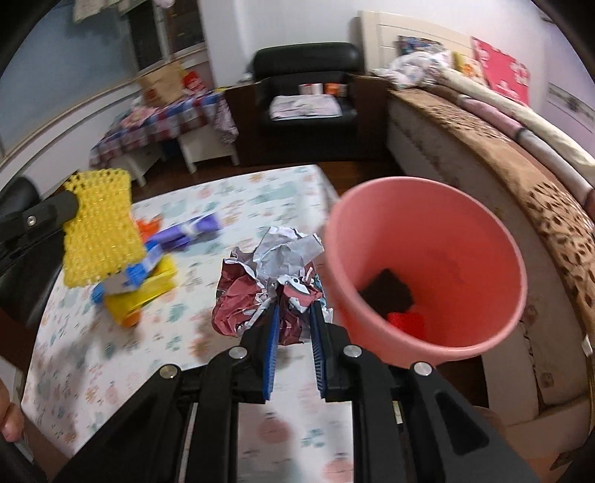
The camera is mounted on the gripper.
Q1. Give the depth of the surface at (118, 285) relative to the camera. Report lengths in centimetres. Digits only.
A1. 18.2

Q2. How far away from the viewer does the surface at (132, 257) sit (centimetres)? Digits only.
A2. 10.4

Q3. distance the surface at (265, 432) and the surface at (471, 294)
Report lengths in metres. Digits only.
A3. 0.296

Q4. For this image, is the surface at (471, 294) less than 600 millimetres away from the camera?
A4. yes

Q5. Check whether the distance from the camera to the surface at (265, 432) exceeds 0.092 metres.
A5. yes

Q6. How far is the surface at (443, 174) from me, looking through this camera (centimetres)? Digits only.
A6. 64.1

